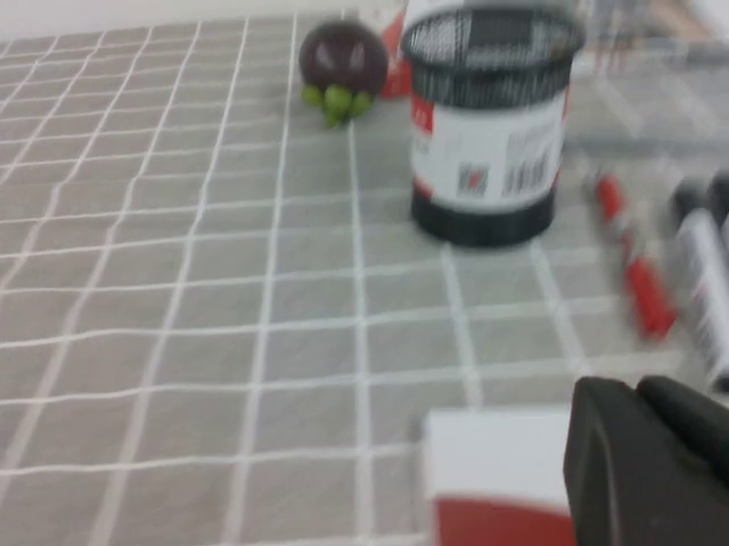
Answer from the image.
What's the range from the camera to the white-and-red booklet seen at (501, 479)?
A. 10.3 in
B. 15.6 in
A

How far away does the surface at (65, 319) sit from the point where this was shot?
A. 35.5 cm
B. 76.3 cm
A

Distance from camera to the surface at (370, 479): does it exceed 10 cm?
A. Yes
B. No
A

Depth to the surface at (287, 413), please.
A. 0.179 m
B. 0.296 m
B

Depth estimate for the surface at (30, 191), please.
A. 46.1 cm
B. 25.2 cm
A

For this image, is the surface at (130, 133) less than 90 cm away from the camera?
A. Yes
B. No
A

